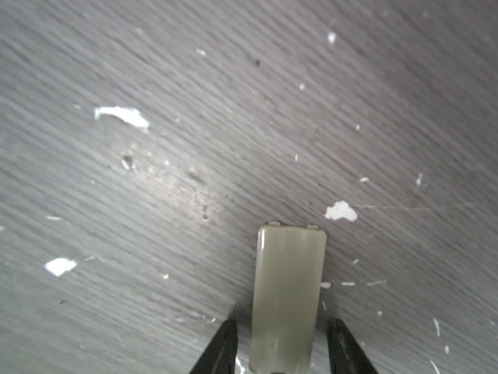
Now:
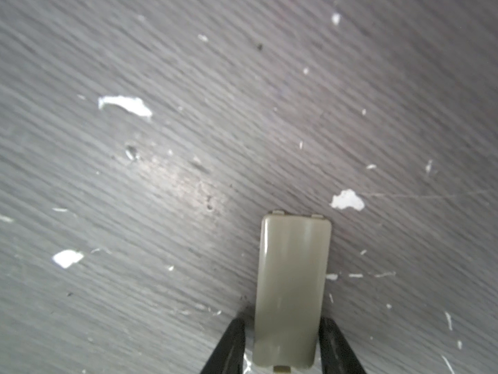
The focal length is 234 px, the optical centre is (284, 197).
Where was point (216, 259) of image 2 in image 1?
[211, 267]
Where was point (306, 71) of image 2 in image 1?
[302, 87]
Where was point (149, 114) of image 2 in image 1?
[145, 125]
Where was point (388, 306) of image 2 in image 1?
[379, 313]
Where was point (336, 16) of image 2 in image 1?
[332, 35]
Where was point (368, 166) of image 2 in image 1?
[361, 179]
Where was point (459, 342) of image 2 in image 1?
[446, 347]
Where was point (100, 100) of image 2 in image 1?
[96, 110]
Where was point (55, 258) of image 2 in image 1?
[47, 266]
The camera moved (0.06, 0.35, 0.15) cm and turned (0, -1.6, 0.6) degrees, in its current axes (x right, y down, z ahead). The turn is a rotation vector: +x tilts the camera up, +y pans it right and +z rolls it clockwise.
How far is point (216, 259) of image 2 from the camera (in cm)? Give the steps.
In image 1: (211, 267)
Lens distortion: small, but non-square pixels can throw off triangulation
Estimated depth: about 8.7 cm
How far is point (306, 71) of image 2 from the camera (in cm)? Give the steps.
In image 1: (302, 87)
Lens distortion: small, but non-square pixels can throw off triangulation
Estimated depth: about 6.8 cm
